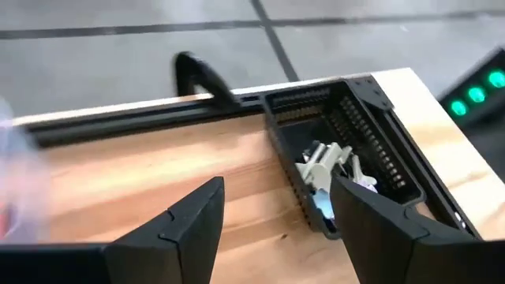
Q: Robot, how far are your fingertips from the black tray at x=346, y=150? (Unit: cm) Tell me briefly.
A: Looks like 19 cm.
